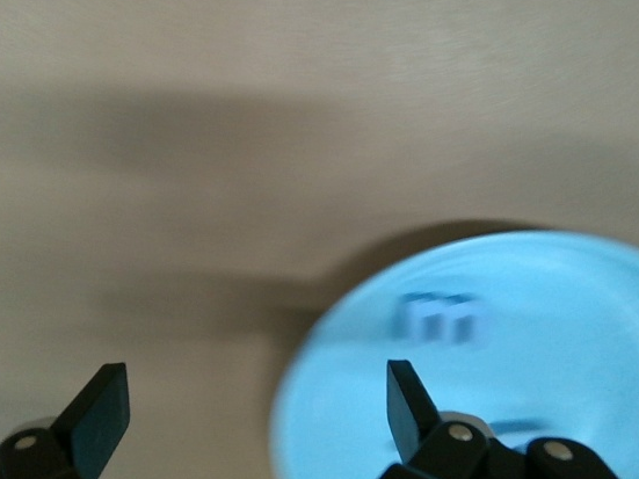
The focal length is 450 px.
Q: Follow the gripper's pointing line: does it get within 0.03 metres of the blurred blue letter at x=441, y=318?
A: No
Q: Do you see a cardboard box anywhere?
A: No
